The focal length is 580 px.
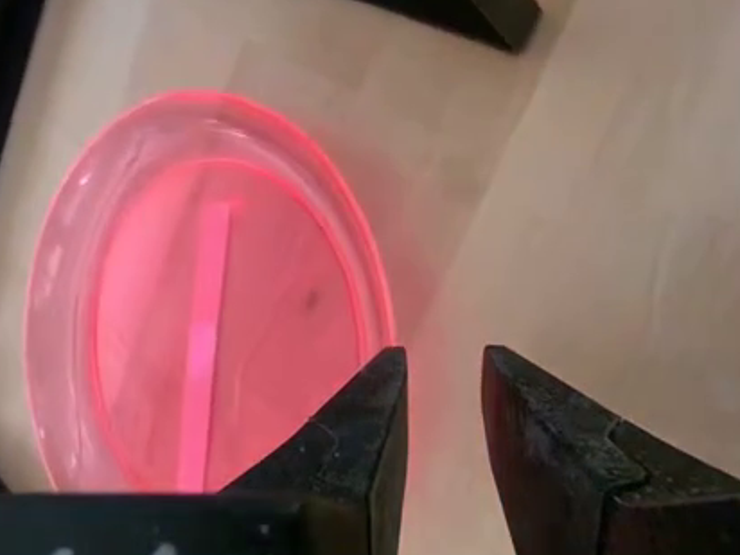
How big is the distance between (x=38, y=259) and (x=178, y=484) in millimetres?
110

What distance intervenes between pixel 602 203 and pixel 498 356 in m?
0.055

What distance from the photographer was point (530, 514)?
0.079 metres

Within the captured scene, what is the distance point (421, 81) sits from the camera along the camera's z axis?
15.5cm

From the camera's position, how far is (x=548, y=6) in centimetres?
13.8

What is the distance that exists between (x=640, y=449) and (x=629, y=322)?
7.0cm

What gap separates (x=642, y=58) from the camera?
0.419 feet

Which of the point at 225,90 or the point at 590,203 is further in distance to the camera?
the point at 225,90

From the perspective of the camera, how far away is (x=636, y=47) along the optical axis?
12.8 centimetres

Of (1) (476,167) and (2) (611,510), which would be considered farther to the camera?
(1) (476,167)

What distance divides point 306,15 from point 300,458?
0.487 ft

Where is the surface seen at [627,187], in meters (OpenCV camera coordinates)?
(0.058, -0.020, 0.129)

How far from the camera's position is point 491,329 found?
0.145 metres

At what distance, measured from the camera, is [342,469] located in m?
0.062

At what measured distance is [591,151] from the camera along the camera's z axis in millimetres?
133

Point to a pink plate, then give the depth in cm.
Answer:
[203, 300], 19.5 cm

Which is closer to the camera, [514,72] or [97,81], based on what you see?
[514,72]

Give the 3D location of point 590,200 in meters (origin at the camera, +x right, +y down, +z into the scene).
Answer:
(0.051, -0.018, 0.133)
